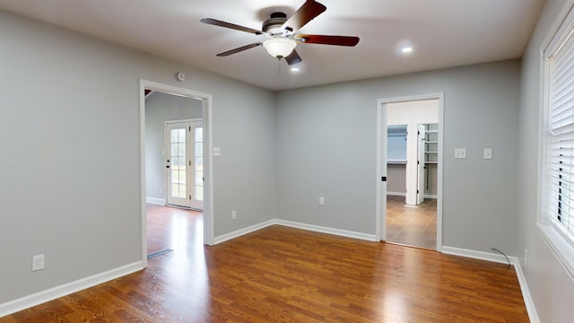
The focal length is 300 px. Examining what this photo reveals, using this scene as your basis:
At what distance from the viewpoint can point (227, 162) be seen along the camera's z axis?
434 centimetres

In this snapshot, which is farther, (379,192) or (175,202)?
(175,202)

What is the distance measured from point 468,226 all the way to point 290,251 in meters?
2.18

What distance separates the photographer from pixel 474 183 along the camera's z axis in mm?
3613

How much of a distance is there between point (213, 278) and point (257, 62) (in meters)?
2.41

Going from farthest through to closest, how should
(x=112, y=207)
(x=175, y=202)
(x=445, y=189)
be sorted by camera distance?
(x=175, y=202)
(x=445, y=189)
(x=112, y=207)

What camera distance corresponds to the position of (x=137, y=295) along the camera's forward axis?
266 centimetres

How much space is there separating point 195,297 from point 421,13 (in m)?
2.95

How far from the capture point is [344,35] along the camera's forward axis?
274cm

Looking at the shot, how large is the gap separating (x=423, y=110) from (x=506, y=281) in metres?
4.83

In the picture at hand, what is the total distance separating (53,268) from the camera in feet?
8.51

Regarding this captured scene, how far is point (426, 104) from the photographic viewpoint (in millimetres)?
7070

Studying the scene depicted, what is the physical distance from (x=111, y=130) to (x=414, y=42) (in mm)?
3054

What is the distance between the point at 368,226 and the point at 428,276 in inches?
52.8

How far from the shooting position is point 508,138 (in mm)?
3414

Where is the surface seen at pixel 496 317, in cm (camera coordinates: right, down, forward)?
(159, 118, 231)

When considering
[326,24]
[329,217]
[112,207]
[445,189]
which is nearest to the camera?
[326,24]

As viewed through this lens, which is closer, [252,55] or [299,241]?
[252,55]

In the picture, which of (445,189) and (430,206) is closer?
(445,189)

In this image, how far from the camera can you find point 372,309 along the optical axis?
2.43 meters

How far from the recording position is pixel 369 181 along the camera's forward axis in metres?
4.31

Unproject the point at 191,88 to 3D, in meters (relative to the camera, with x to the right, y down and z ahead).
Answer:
(-1.18, -0.90, 3.76)

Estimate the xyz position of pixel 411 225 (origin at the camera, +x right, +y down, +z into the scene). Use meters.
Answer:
(2.10, 1.08, 5.13)
